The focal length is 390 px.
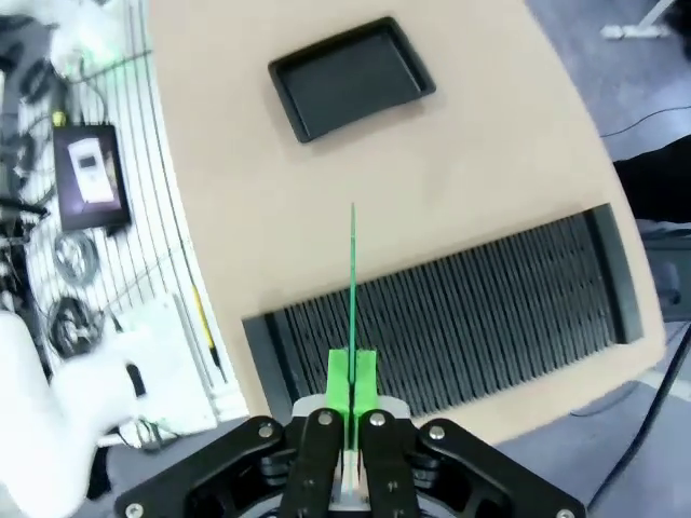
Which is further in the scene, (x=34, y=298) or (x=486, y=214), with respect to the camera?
(x=34, y=298)

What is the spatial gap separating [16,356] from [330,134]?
494 millimetres

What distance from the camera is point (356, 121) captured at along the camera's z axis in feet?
1.612

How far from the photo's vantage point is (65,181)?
1.906ft

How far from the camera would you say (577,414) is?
1.279 m

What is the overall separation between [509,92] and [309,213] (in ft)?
1.075

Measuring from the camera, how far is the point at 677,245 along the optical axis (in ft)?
3.029

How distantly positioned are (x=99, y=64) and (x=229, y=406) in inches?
32.57

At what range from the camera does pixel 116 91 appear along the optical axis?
0.694 m

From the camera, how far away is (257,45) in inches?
20.16

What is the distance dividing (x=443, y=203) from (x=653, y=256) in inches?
42.37

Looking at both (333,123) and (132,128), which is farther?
(132,128)

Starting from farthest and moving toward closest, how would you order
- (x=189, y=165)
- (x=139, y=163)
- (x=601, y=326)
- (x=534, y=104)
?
(x=139, y=163)
(x=189, y=165)
(x=534, y=104)
(x=601, y=326)

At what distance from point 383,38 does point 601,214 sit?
0.384 meters

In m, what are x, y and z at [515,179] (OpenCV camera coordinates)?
(0.223, -0.118, 0.465)

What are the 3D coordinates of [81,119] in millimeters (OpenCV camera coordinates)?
(-618, -351, 704)

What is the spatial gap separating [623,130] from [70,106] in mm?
1930

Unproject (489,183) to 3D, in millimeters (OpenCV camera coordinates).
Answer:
(186, -111, 469)

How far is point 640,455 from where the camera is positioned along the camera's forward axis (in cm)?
121.4

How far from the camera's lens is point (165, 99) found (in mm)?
528

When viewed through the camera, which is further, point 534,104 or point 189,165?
point 189,165

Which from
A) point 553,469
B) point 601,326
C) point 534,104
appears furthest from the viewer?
point 553,469

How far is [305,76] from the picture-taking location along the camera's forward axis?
499 mm
